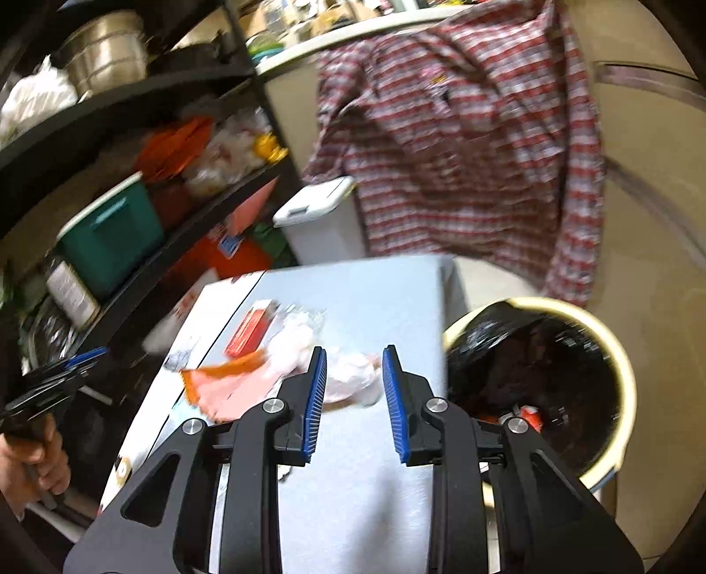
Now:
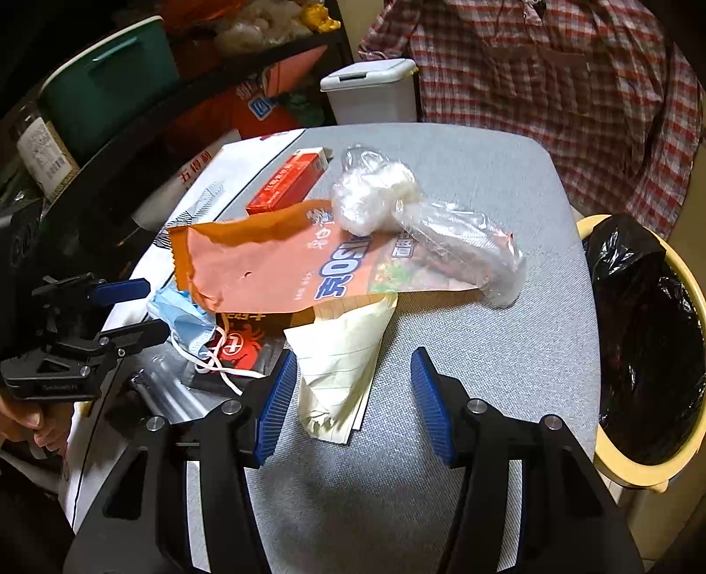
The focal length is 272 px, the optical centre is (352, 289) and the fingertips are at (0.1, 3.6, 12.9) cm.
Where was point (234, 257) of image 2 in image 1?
[221, 385]
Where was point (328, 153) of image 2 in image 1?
[274, 304]
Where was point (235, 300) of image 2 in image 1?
[225, 411]
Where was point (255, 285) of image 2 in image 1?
[236, 401]
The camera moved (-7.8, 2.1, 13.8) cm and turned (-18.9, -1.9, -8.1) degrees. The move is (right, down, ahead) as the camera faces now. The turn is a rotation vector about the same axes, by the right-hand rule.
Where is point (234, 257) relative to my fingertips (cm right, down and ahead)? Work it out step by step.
Same point in image 1: (221, 385)
Lens distortion: too large to triangulate
Depth ≈ 18.4 cm
Right of the camera ≈ -8.6 cm
Down from the camera ≈ -2.3 cm
From the fingertips = (right, down, depth) - fingertips = (-8.6, -2.3, 18.4) - (0.1, 3.6, 12.9) = (-8.7, -5.9, 5.5) cm
Would the fingertips close on that exact spot? no
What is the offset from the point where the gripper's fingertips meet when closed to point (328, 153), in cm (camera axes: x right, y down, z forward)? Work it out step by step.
Same point in image 1: (274, 304)
Lens distortion: too large to triangulate
Depth ≈ 29.7 cm
Right of the camera ≈ -3.0 cm
Down from the camera ≈ -16.3 cm
From the fingertips = (right, down, depth) - fingertips = (-3.0, -16.3, 29.7) - (0.1, 3.6, 12.9) = (-3.1, -19.9, 16.8) cm
Would the fingertips close on that exact spot? no
